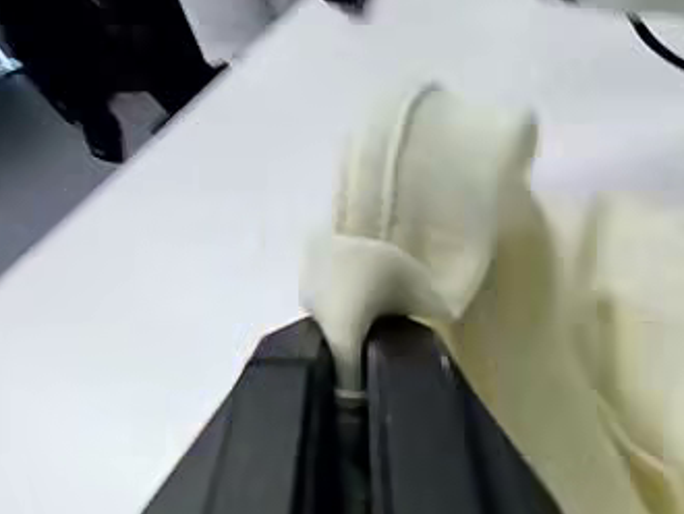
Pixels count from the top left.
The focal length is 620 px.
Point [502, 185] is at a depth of 11.0 centimetres.
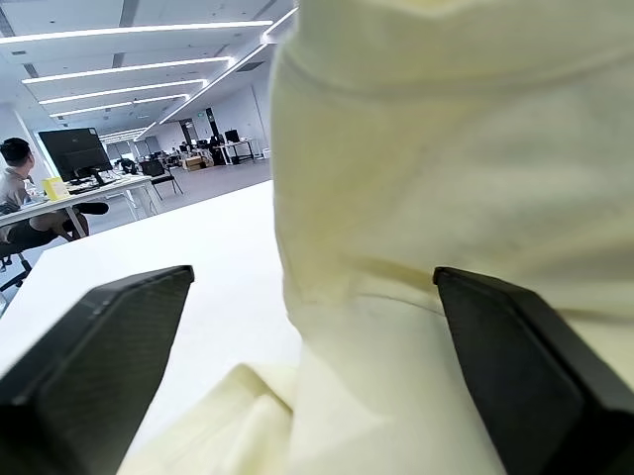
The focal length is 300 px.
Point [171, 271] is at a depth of 9.0 centimetres.
